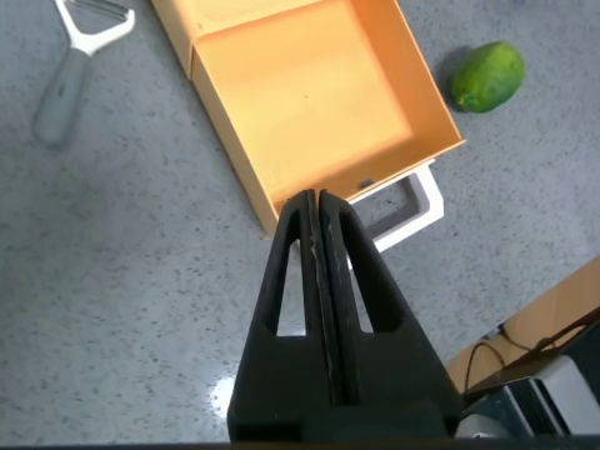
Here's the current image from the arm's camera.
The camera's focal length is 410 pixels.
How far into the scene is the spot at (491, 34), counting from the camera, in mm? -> Roughly 487 millimetres from the viewpoint.
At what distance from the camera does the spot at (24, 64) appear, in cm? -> Estimated at 33.0 centimetres.
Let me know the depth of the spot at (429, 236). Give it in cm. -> 42.7 centimetres or so.
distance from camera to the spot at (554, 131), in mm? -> I'd say 497 millimetres.
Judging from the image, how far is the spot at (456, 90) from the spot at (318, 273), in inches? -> It's about 16.0 inches.
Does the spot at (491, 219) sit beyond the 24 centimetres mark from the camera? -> Yes
